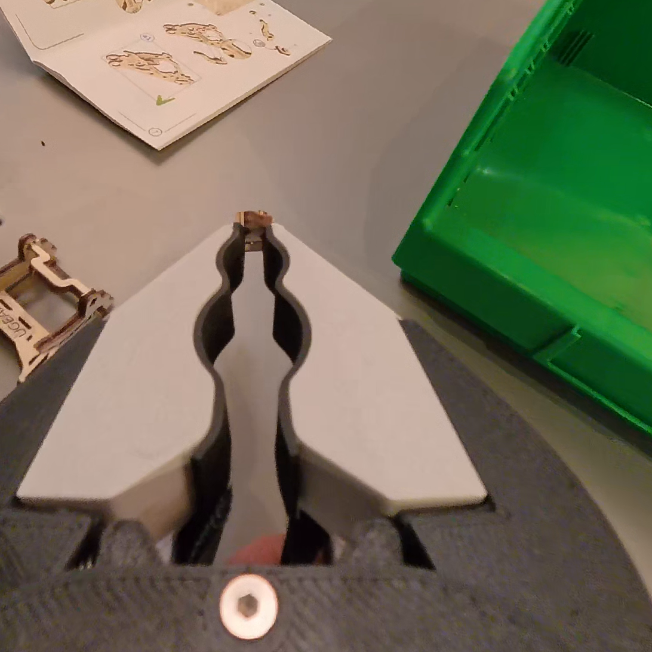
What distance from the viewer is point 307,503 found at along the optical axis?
0.079 m

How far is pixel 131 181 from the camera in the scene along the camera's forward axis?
0.206 metres

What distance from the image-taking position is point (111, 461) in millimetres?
66

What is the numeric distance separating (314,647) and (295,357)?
0.064 m

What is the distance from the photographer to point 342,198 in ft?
0.785

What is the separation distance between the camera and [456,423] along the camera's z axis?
8.0 cm

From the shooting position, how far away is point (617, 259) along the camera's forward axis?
0.895ft

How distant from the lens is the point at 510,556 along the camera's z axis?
0.065 metres

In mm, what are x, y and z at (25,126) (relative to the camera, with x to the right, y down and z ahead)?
(-144, -96, 201)

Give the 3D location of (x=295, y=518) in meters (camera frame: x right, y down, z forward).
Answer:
(-0.012, 0.061, 0.163)

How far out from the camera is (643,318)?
10.10 inches

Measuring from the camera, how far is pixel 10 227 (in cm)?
17.7

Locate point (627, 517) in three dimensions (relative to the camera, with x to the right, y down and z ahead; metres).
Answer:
(0.107, 0.068, 0.205)
